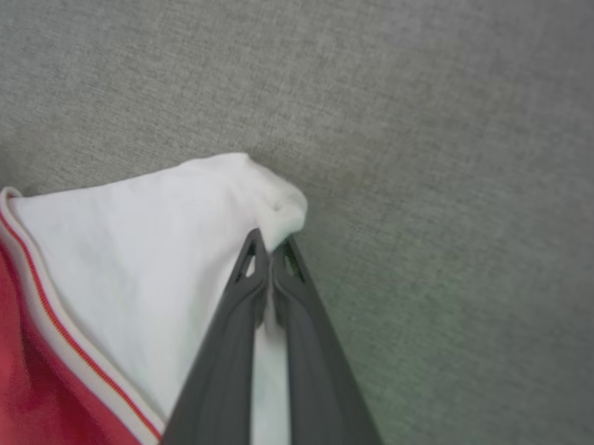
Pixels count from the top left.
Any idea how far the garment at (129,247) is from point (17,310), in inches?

About 2.0 inches, straight-line.

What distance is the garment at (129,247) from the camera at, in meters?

0.109 meters.

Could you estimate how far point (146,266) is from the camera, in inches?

About 4.3 inches from the camera.

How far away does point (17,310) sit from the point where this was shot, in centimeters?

10.4 centimeters, roughly.

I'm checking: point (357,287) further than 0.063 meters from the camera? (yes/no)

yes

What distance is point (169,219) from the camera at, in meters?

It's roughly 0.106 meters from the lens.

